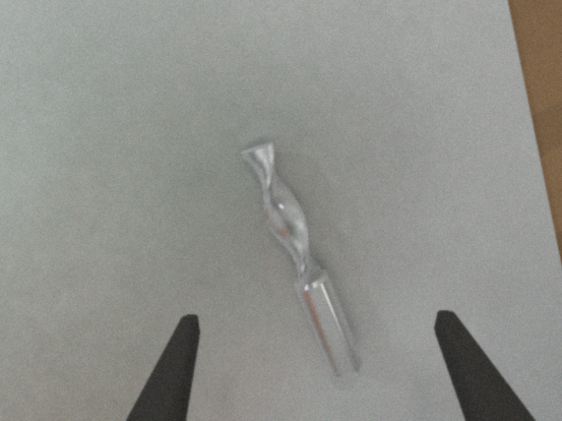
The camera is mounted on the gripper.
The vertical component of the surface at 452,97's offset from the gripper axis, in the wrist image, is 1.8 inches up.
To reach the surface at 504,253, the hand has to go right.
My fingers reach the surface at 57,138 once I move 3.3 inches to the left, 1.3 inches up and 1.9 inches forward.
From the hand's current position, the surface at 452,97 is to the right.
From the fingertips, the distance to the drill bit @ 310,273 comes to 1.1 inches.
